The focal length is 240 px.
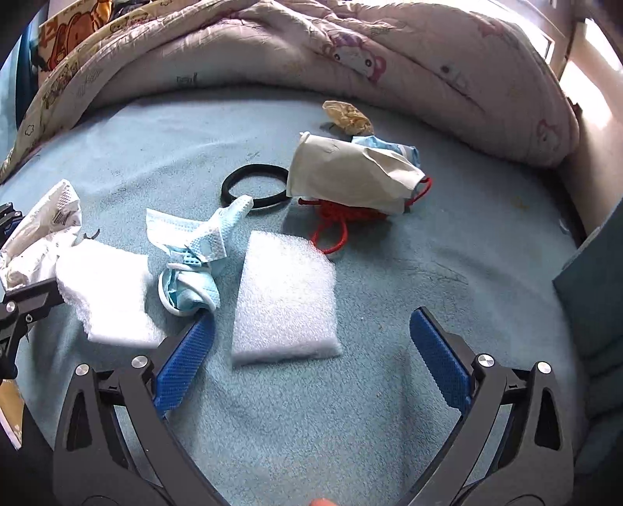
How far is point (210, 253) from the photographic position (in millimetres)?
109

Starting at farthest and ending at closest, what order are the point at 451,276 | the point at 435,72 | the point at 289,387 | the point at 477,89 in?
the point at 435,72 > the point at 477,89 > the point at 451,276 > the point at 289,387

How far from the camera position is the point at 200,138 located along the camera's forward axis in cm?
22.2

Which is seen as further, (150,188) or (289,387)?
(150,188)

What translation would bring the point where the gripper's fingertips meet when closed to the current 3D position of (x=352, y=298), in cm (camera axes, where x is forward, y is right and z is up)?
(0.3, 2.2, 0.7)

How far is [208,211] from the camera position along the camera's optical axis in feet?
0.524

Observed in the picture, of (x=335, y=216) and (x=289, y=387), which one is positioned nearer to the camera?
(x=289, y=387)

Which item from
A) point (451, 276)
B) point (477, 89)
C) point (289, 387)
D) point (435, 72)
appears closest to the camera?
point (289, 387)

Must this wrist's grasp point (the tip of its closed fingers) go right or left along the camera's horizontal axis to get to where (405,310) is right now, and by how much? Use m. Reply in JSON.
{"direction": "right", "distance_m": 0.054}

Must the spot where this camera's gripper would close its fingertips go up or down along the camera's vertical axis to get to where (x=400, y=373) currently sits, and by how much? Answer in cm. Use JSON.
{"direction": "down", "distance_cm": 3.0}

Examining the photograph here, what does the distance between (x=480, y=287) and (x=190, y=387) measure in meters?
0.196

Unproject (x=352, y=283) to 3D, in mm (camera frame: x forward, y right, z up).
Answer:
(138, 24, -22)

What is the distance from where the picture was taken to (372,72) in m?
0.285

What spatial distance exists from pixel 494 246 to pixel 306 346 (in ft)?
0.626

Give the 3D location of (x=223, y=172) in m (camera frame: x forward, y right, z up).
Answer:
(0.188, -0.076, 0.063)

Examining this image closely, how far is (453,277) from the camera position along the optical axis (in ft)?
0.487

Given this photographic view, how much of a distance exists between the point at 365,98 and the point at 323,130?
0.148m

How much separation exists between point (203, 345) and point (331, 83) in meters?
0.385

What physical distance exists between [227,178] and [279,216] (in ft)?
0.183

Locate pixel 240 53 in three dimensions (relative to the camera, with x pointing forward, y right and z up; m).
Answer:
(0.277, -0.115, 0.307)

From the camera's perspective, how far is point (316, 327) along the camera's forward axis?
4.44 inches

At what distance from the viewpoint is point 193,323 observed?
3.70 inches

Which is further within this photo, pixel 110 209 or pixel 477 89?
pixel 477 89

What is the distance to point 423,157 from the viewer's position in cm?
25.2

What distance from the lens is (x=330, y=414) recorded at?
3.65 inches

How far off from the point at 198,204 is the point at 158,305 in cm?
8.2

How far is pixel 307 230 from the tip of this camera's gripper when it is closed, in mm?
56
